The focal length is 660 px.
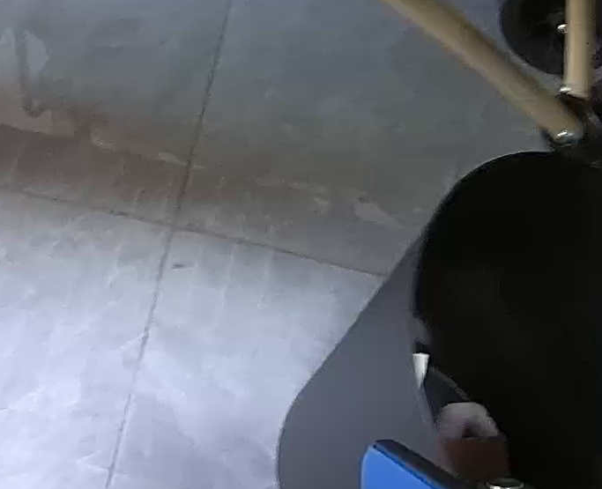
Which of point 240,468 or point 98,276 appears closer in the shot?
point 240,468

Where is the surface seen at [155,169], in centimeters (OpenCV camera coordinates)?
(-13.1, -6.9, 58.9)

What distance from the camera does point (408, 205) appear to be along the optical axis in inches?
25.28

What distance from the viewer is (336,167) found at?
2.101 feet

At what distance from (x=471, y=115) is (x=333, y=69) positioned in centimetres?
16.6

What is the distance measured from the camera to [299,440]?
42.8 cm

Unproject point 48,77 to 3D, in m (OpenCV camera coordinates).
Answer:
(-0.247, -0.171, 0.611)

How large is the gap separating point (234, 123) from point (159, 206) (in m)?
0.12

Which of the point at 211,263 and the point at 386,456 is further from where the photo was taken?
the point at 211,263

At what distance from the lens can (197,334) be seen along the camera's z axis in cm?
52.6

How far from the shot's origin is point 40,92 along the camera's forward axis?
0.60 metres

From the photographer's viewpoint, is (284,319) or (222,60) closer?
(284,319)

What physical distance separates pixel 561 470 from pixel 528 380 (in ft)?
0.24

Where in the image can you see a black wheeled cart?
[556,3]

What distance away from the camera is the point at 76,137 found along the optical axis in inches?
23.08

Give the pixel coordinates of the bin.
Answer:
[344, 401]

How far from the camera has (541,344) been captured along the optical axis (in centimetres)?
44.6

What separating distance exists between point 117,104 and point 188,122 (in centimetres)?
7.2

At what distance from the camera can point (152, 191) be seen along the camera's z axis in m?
0.58
